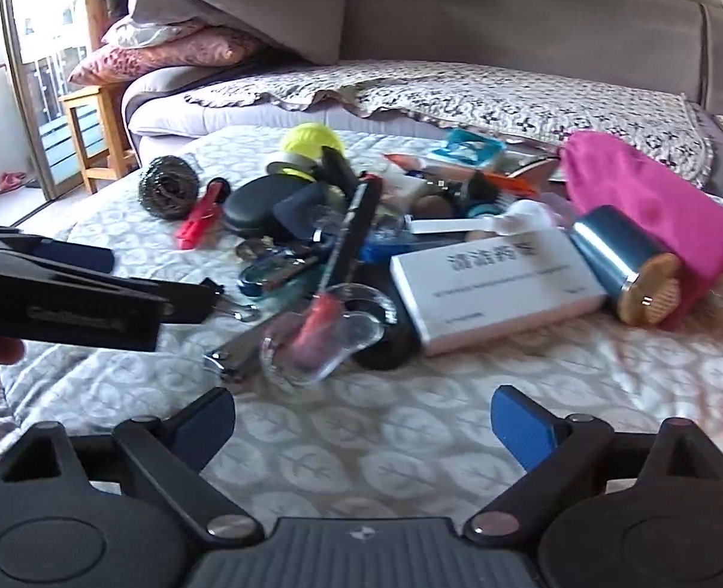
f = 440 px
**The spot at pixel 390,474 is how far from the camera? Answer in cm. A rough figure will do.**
Maybe 14 cm.

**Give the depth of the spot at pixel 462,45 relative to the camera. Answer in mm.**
The camera is 1239 mm from the spot at pixel 462,45.

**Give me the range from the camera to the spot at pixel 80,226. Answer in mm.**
324 mm or so.

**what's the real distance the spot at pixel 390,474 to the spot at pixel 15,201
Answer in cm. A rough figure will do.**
Around 230 cm.

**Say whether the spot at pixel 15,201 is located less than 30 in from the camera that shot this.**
no

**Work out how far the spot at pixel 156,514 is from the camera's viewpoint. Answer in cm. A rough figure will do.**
I'd estimate 6 cm.

